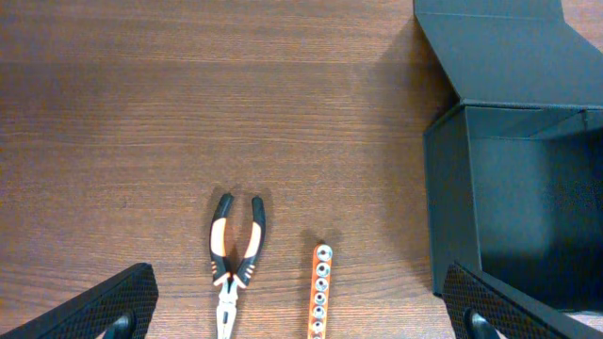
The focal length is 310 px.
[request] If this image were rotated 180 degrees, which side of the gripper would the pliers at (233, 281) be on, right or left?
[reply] right
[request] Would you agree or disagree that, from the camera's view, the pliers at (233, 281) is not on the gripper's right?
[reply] agree
